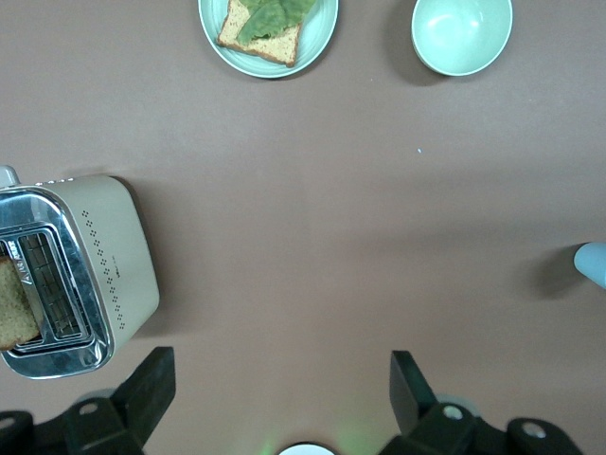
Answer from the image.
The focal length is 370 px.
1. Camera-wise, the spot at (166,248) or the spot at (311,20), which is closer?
the spot at (311,20)
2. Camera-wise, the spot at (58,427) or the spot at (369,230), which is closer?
the spot at (58,427)
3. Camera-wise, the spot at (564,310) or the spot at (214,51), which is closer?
the spot at (214,51)
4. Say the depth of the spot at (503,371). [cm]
66.3 centimeters
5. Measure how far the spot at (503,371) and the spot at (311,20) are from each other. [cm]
67.6 centimeters
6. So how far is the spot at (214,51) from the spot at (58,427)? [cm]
55.6 centimeters
